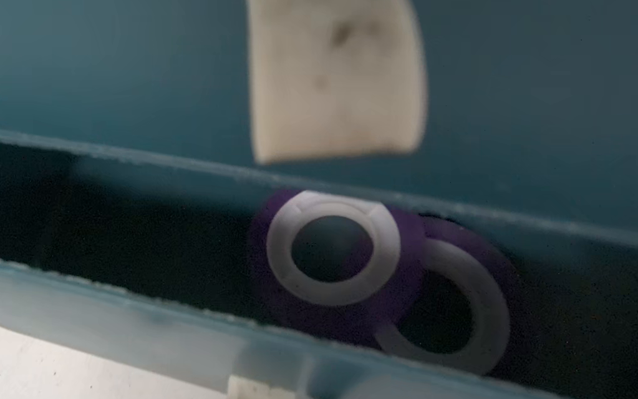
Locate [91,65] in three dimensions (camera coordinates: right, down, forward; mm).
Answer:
(-31, -17, 51)

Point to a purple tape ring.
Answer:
(386, 268)

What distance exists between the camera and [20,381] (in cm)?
18.3

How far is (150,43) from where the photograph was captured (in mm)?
48

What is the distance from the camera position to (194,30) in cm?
4.7

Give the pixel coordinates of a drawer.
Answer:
[86,295]

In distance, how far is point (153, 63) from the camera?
0.050 meters

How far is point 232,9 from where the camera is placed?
0.150ft

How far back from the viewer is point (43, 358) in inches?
7.44

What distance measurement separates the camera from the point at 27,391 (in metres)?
0.181

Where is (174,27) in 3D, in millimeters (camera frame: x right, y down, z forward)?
(-17, -19, 47)

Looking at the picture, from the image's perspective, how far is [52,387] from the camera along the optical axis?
0.604 ft
